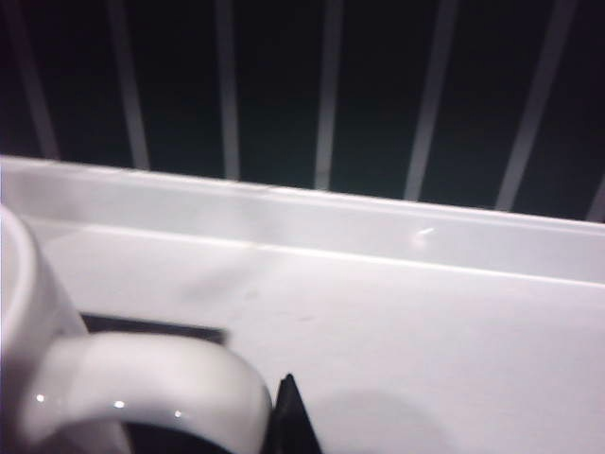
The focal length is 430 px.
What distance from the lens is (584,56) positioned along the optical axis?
30.5 cm

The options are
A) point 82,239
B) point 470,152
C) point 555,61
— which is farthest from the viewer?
point 82,239

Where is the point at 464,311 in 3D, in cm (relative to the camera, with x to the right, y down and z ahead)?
(12.5, 6.9, 34.5)

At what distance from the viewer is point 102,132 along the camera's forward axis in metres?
0.363

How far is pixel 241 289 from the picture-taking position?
345 mm

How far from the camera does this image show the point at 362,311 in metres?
0.335

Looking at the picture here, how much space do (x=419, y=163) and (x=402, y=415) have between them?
195mm

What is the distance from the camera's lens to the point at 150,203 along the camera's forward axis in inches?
15.02

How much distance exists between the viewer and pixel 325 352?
296 mm

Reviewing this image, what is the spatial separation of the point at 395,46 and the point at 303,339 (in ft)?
0.720

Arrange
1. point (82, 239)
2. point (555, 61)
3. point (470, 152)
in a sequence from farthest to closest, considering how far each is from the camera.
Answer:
point (82, 239) > point (470, 152) > point (555, 61)

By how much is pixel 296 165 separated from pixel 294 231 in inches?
2.36

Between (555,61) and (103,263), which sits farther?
(103,263)

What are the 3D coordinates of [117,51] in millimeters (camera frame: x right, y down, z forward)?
(-143, -131, 325)

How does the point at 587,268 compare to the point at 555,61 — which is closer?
the point at 555,61

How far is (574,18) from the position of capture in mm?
294

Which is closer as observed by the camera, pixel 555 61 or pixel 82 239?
pixel 555 61

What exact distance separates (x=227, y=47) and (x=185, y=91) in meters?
0.049

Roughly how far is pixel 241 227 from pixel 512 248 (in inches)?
9.41

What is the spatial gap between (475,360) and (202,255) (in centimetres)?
23.3

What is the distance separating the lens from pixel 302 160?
0.362 meters

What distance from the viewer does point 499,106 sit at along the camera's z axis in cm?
32.8

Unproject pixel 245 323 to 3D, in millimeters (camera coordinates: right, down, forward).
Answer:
(-46, 71, 313)
